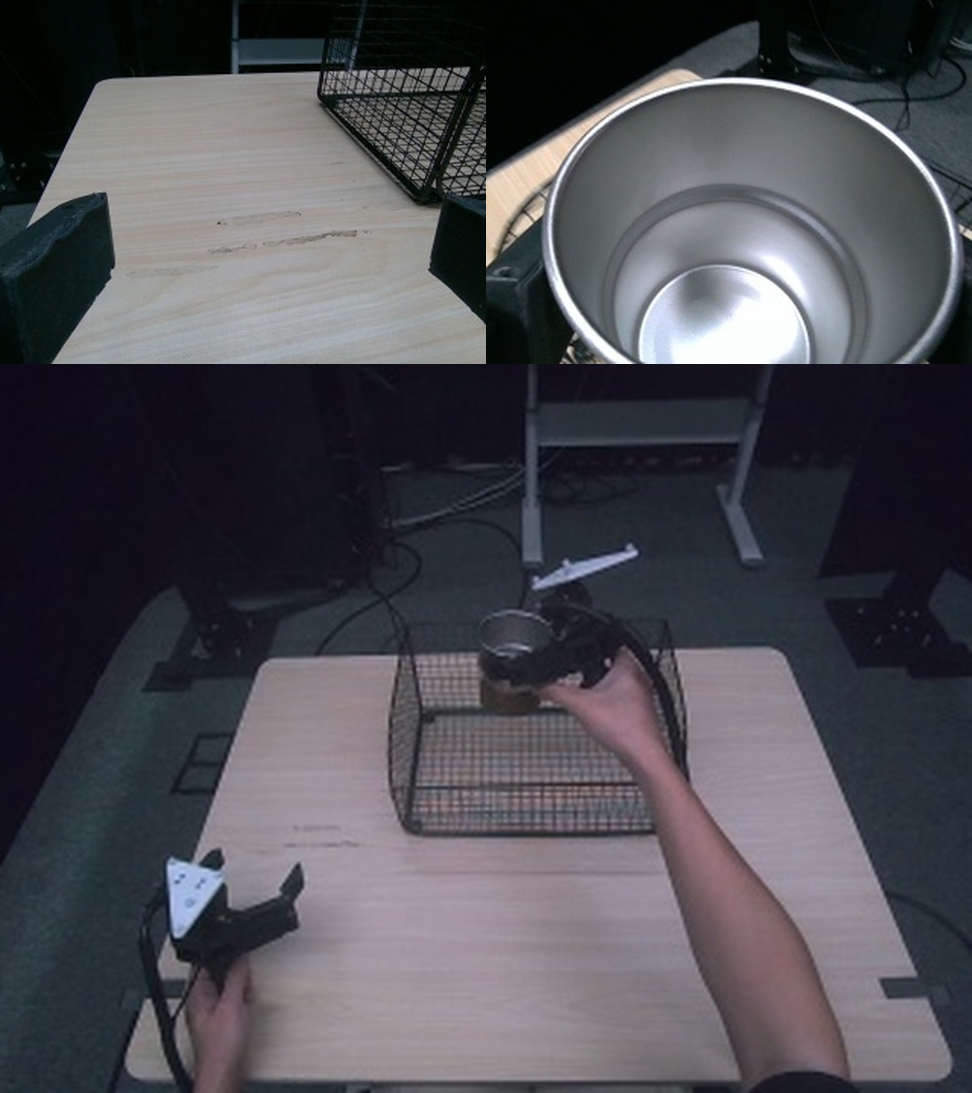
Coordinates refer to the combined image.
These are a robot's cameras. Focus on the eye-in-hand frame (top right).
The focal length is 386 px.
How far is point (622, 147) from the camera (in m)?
0.084
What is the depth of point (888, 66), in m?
1.502
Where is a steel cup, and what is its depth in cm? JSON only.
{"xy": [752, 241], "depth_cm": 11.3}
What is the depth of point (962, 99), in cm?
145.1
